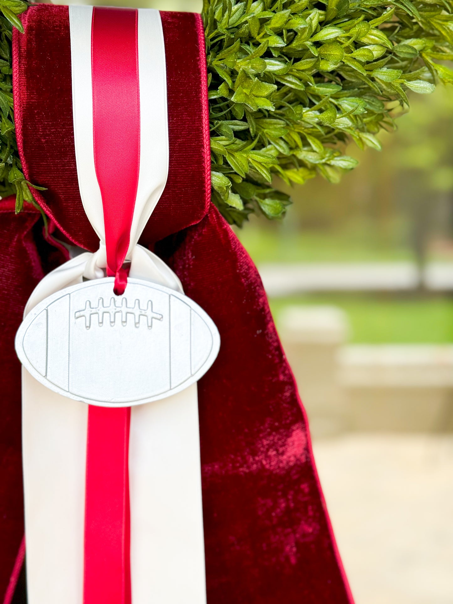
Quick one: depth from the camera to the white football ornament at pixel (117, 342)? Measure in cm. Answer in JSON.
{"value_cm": 42.9}
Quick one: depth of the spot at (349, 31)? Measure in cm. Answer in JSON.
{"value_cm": 43.2}
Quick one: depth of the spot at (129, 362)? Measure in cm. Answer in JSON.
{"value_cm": 42.8}
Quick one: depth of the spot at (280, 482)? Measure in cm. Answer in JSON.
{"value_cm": 47.0}
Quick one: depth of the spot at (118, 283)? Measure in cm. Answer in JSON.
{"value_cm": 42.6}
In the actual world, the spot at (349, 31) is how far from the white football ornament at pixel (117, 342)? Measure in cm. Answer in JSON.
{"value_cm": 19.3}
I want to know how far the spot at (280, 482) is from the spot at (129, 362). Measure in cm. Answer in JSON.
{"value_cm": 11.1}
